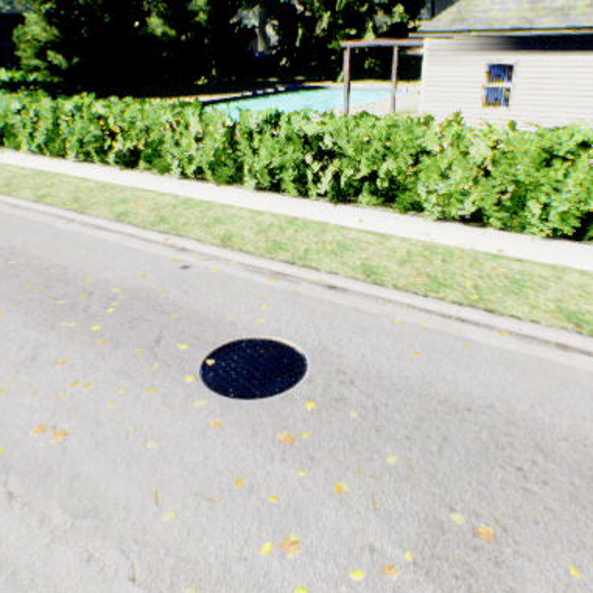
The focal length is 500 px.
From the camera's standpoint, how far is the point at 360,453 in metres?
4.27

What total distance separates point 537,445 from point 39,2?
114ft

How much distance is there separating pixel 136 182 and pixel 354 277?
7375 mm

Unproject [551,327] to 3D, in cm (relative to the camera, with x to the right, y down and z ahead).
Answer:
(295, 34, 576)

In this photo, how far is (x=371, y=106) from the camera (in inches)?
1023

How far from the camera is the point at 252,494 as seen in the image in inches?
155

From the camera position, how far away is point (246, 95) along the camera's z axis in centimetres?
3300

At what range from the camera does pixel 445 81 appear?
16645mm

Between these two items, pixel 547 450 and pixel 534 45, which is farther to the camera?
pixel 534 45

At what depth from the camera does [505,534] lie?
3.58m

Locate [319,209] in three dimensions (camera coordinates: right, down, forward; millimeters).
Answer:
(474, -1779, 9915)

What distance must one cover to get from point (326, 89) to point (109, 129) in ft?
93.5

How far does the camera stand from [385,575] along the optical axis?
3346 mm

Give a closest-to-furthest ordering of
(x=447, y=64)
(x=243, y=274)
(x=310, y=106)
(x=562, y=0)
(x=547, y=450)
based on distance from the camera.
(x=547, y=450) → (x=243, y=274) → (x=562, y=0) → (x=447, y=64) → (x=310, y=106)

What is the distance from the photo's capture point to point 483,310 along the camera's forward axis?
6.14m

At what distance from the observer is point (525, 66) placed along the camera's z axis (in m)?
15.2

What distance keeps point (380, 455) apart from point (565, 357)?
261 centimetres

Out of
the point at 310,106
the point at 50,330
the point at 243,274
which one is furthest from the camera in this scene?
the point at 310,106

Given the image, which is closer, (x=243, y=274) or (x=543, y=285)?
(x=543, y=285)

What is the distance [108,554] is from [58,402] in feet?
6.25

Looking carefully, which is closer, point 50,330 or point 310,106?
point 50,330

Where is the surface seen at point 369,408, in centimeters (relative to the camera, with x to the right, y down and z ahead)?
(69, 104, 477)

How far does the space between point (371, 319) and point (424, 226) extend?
3.37 metres
